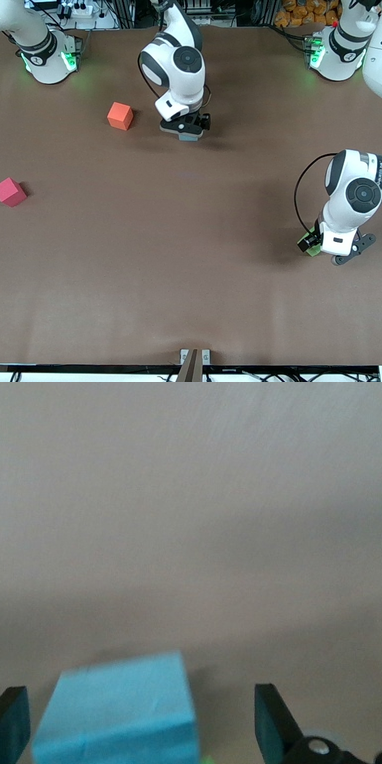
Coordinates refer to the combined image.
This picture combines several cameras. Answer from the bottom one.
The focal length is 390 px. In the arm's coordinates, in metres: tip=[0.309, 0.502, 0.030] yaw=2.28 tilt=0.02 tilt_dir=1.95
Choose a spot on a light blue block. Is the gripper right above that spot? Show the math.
Light blue block: at (117, 717)
Where the gripper would land: (143, 690)
Offset right in the picture ≈ -0.008 m
Offset up in the picture ≈ 0.003 m
Picture right, in the arm's axes = (cos(yaw), sin(yaw)) = (cos(2.28), sin(2.28)) = (-0.651, 0.759)
Picture up, in the arm's axes = (-sin(yaw), cos(yaw)) = (-0.759, -0.651)
Move = offset right * picture right + offset up * picture up = -0.008 * (-0.651, 0.759) + 0.003 * (-0.759, -0.651) = (0.003, -0.008) m
Target = tip + move = (0.309, 0.502) + (0.003, -0.008) = (0.312, 0.494) m
Length of the move = sqrt(0.003^2 + (-0.008)^2) = 0.009 m
Lined up (within 0.02 m)? 0.009 < 0.02, so yes
